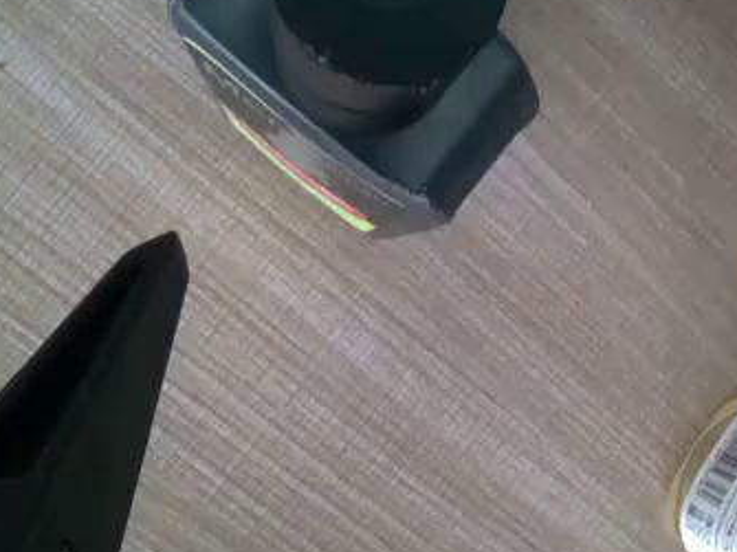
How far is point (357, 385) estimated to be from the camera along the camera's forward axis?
24.2 centimetres

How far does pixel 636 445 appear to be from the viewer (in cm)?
25.6

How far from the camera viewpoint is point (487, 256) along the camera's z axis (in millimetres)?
246

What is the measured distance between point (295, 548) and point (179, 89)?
156 mm

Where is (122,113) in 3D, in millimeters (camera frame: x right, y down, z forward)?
(-77, -51, 230)

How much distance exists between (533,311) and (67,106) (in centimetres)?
16.6

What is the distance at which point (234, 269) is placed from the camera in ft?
0.774

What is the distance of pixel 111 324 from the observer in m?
0.101

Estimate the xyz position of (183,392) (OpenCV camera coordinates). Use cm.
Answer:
(-5.9, 3.8, 23.5)

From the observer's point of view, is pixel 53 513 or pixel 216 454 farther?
pixel 216 454

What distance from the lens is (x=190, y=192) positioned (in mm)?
234

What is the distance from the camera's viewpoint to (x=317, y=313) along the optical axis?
9.44 inches

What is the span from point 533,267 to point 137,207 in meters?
0.133

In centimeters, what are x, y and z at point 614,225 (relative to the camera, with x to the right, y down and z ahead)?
(8.8, -1.8, 25.2)

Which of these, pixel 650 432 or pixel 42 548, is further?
pixel 650 432

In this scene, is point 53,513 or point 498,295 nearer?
point 53,513

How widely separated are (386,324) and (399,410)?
3.0 centimetres

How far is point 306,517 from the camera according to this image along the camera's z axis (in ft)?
0.794

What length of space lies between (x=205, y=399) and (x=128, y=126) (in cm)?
9.0

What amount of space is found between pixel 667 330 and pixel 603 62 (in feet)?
0.325

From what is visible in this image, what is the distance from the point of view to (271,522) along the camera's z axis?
0.241 meters
